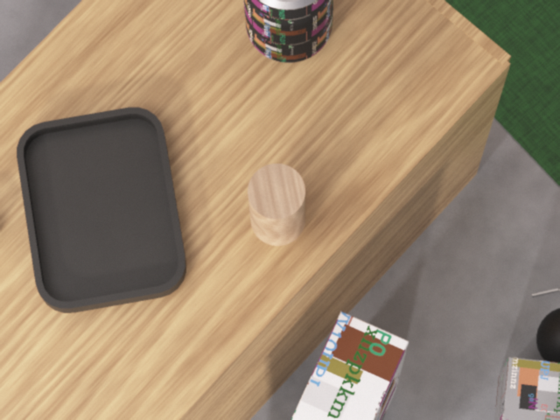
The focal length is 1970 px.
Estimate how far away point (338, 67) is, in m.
1.493
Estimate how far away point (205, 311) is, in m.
1.446
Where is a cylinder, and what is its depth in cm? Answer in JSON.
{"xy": [276, 204], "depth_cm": 138.5}
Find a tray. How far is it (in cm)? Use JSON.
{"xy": [101, 210], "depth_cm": 146.4}
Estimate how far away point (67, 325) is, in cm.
144.5
